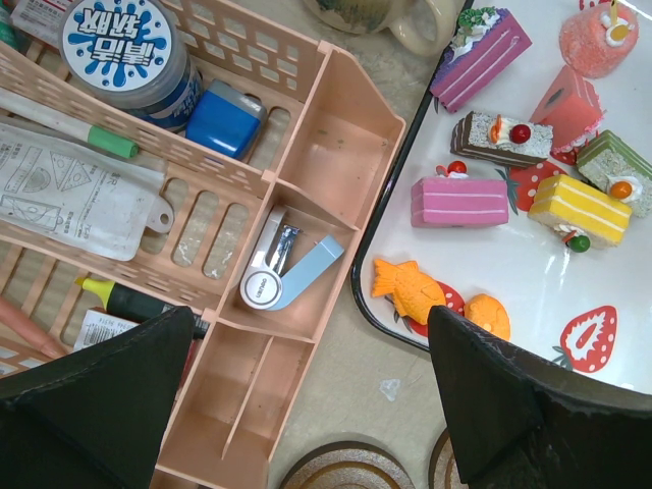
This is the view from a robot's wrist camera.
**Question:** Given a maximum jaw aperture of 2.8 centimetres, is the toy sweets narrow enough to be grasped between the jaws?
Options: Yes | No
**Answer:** No

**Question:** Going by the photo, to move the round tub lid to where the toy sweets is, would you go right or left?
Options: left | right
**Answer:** right

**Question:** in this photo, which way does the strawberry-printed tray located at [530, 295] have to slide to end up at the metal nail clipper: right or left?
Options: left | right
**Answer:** left

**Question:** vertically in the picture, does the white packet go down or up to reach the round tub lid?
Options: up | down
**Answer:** up

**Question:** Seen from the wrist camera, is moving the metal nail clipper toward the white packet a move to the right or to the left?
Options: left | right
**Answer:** left

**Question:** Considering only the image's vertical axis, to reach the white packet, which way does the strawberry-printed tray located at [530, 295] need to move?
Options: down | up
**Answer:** up

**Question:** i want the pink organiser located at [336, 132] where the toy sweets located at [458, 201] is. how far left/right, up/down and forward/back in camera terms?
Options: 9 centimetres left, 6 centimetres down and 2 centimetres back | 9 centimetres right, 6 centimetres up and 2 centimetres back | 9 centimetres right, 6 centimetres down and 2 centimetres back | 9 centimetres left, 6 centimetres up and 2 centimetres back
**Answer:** 9 centimetres right, 6 centimetres down and 2 centimetres back

